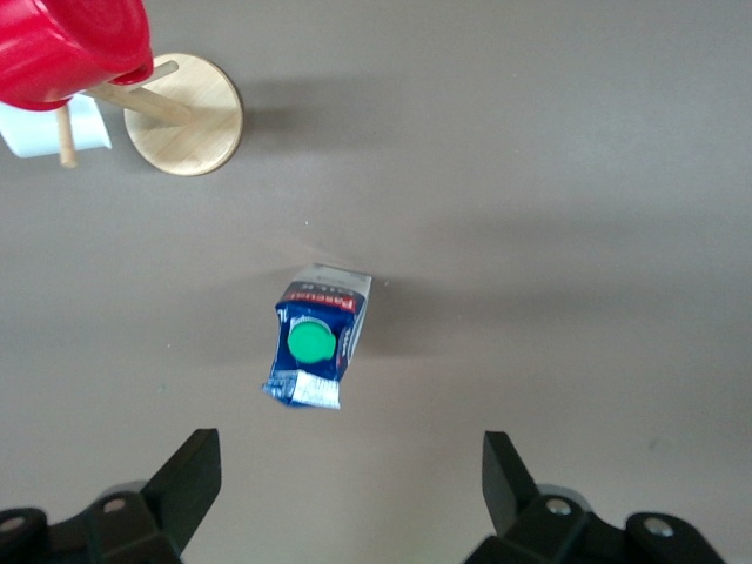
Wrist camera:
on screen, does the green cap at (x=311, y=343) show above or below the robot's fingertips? above
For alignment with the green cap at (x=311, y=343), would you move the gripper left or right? left
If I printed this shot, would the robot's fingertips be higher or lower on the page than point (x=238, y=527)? higher
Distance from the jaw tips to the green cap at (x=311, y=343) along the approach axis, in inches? about 7.1 inches
